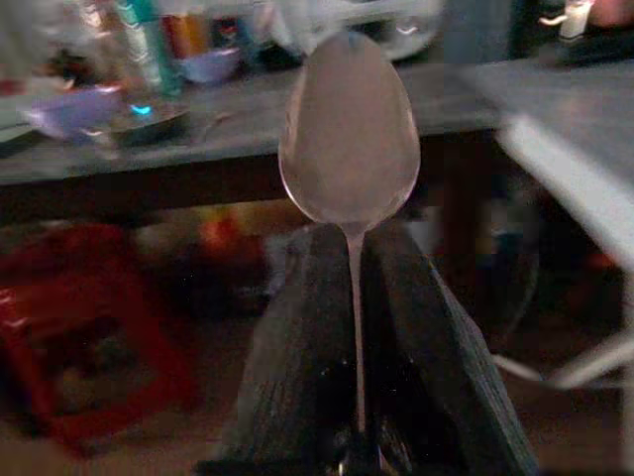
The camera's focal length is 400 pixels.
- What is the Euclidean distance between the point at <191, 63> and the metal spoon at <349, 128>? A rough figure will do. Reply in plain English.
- Around 93 cm, point to point.
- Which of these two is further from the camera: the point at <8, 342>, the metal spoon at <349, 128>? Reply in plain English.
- It would be the point at <8, 342>.
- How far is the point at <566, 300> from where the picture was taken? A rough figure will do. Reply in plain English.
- 96 cm, roughly.
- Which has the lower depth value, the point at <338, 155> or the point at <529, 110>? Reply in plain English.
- The point at <338, 155> is in front.
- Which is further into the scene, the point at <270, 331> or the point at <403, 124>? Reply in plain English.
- Probably the point at <403, 124>.
